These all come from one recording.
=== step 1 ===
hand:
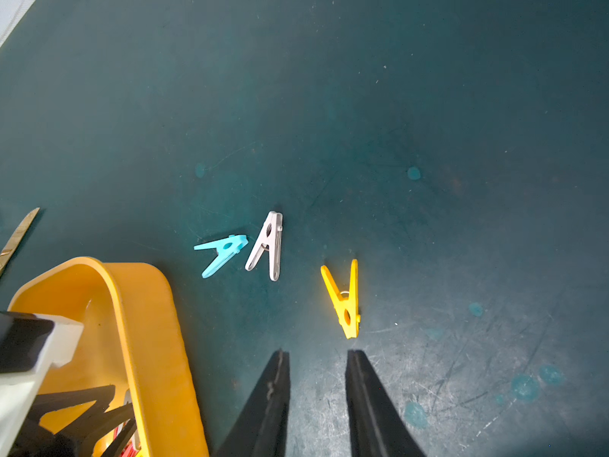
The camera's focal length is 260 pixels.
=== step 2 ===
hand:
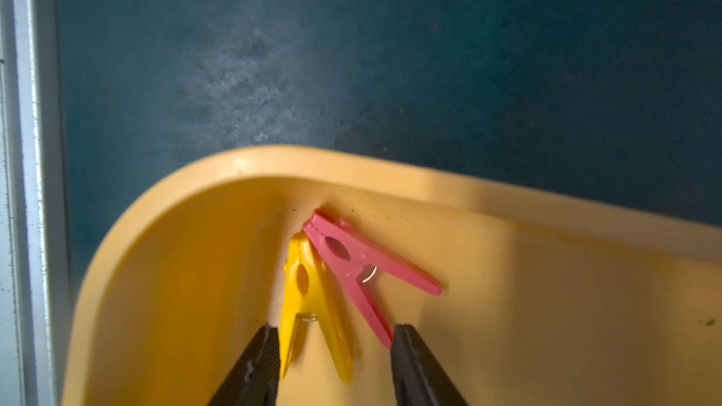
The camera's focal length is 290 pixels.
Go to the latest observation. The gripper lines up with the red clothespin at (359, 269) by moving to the right.
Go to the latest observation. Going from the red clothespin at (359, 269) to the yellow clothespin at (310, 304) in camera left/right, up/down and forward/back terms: 2.1 cm to the left, 1.5 cm down and 0.3 cm forward.
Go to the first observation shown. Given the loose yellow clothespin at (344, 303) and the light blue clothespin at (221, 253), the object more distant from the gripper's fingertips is the light blue clothespin.
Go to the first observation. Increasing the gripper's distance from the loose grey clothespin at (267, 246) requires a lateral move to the right.
